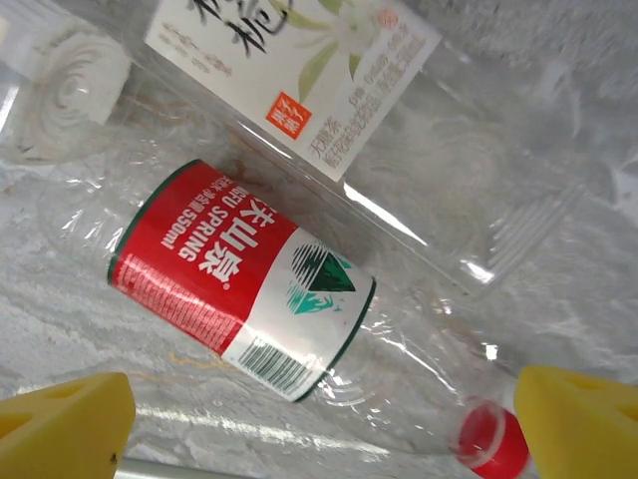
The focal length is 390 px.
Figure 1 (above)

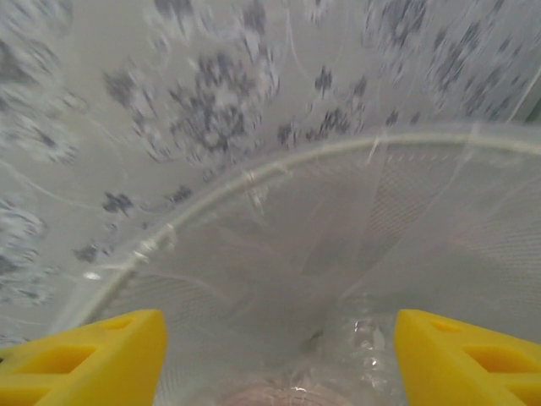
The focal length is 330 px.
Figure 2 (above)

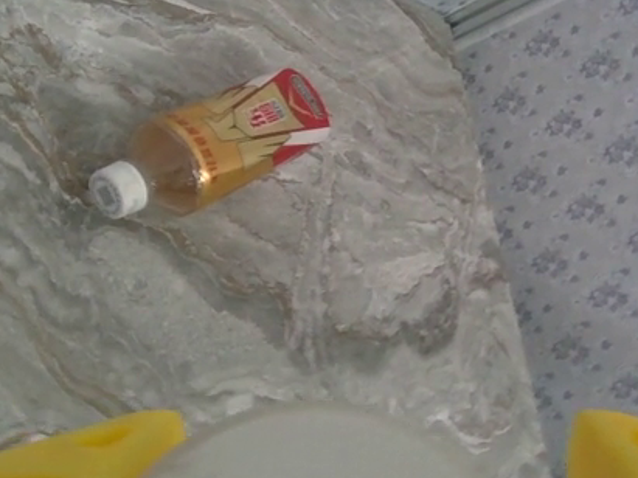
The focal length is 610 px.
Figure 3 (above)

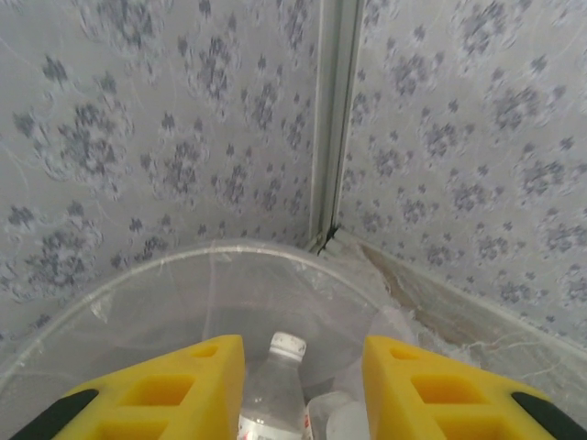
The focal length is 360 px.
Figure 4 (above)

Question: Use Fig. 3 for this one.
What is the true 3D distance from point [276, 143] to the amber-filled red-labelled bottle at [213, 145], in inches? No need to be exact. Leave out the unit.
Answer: 2

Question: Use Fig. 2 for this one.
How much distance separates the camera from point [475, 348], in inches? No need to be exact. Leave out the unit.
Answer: 3

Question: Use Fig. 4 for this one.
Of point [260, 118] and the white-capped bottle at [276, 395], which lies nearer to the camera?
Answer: white-capped bottle at [276, 395]

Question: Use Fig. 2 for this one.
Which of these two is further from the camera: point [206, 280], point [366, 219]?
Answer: point [366, 219]

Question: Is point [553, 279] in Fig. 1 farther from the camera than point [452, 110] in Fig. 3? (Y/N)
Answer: N

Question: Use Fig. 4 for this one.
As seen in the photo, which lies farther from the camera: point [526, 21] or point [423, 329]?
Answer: point [423, 329]

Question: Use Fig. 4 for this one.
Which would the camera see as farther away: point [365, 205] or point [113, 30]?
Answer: point [365, 205]

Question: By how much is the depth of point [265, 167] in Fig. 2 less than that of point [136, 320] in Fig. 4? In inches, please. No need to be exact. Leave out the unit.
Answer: 6

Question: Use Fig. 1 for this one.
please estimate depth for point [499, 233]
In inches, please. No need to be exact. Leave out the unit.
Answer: 7

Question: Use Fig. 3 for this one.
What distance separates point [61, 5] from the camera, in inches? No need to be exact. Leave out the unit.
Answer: 16

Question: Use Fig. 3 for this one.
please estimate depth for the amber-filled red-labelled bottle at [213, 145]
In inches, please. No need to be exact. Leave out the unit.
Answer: 15

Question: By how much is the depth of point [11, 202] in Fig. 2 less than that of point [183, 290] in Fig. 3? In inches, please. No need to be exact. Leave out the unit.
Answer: 12

